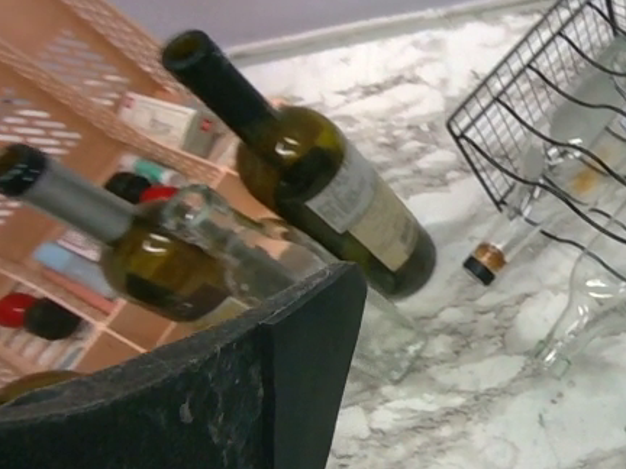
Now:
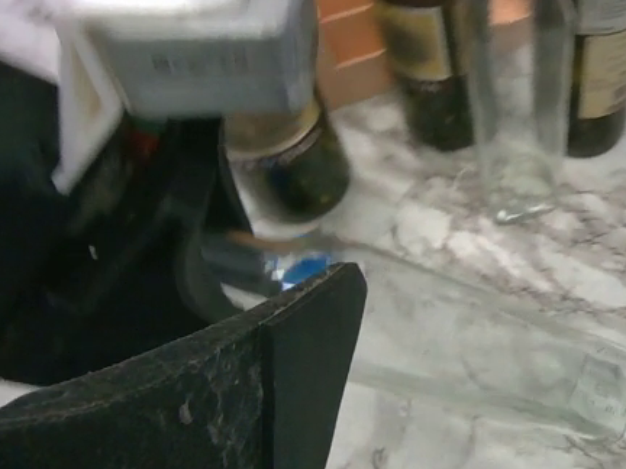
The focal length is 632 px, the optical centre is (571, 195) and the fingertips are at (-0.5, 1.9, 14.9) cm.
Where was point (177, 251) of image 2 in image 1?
out of view
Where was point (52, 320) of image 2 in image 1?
out of view
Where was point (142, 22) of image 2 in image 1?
out of view
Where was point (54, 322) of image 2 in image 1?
out of view
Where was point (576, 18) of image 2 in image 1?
[328, 228]
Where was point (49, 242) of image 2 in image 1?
out of view
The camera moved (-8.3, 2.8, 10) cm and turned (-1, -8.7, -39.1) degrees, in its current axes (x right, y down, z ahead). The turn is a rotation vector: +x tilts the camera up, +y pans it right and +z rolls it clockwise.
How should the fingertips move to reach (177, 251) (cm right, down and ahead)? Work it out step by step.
Match in image 1: out of view, so can't triangulate
Estimated depth ≈ 17.4 cm
Right of the camera ≈ -11.0 cm
Down from the camera ≈ 1.6 cm
Offset = (right, down, depth) - fingertips = (-11.0, 1.6, 17.4) - (-0.5, 1.9, 14.9) = (-10.5, -0.3, 2.5) cm
Would closing now pinch that exact spot? no
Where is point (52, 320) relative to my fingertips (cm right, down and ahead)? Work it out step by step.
Match in image 1: out of view, so can't triangulate
Estimated depth ≈ 17.8 cm
Right of the camera ≈ -14.9 cm
Down from the camera ≈ 3.6 cm
Offset = (right, down, depth) - fingertips = (-14.9, 3.6, 17.8) - (-0.5, 1.9, 14.9) = (-14.4, 1.7, 2.9) cm
Would closing now pinch that exact spot? no
